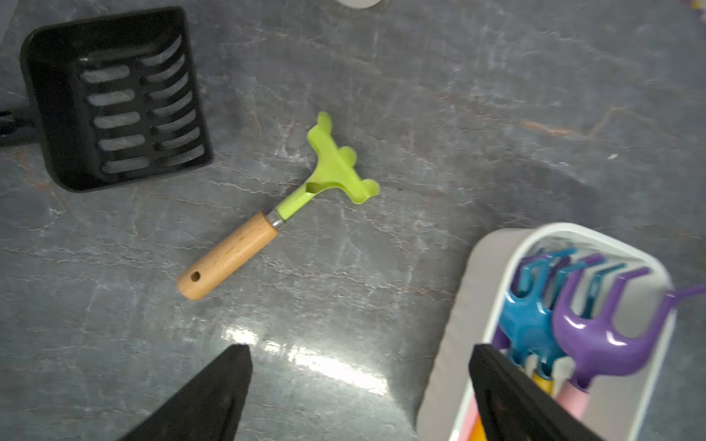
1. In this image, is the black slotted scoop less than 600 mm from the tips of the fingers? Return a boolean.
true
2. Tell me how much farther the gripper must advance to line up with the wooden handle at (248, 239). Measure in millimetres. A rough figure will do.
The wooden handle at (248, 239): 99 mm.
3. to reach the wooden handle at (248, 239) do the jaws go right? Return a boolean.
false
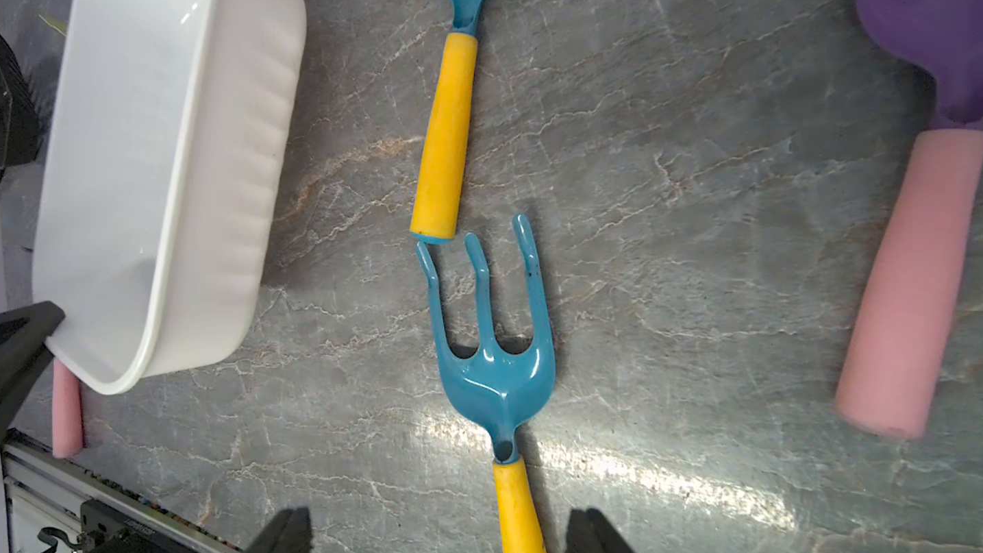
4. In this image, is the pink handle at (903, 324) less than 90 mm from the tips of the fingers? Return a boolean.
false
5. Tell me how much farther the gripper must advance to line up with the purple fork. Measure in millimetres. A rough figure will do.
The purple fork: 122 mm.
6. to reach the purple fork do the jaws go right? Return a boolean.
true
